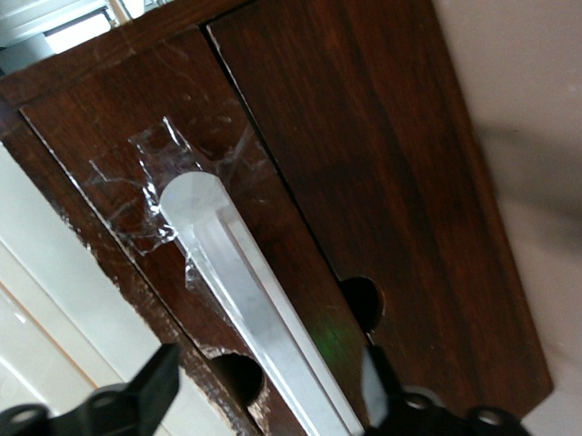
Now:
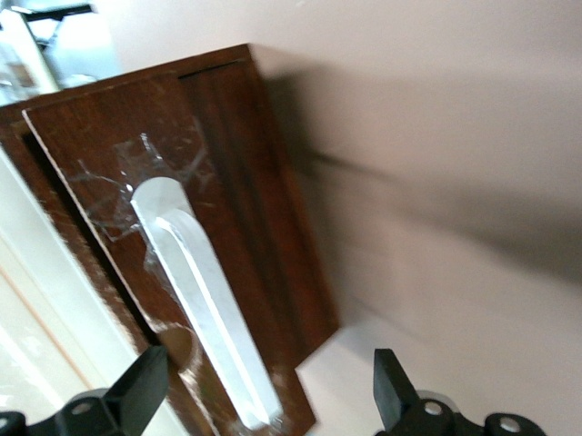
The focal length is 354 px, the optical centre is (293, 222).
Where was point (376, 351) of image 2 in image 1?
on the gripper
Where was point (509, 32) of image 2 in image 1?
out of view
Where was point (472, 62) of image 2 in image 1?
out of view
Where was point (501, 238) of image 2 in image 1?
out of view
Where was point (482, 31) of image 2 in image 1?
out of view
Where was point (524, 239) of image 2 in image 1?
out of view
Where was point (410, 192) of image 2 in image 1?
out of view
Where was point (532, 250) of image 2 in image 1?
out of view
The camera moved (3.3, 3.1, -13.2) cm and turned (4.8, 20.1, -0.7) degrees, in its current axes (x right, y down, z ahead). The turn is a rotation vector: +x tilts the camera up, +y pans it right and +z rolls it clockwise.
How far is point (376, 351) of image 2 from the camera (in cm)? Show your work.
Same point in image 1: it moves with the camera, so can't triangulate
Depth by eye ~ 14.3 cm
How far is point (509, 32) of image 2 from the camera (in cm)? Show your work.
Same point in image 1: out of view, so can't triangulate
Depth by eye ~ 17.0 cm
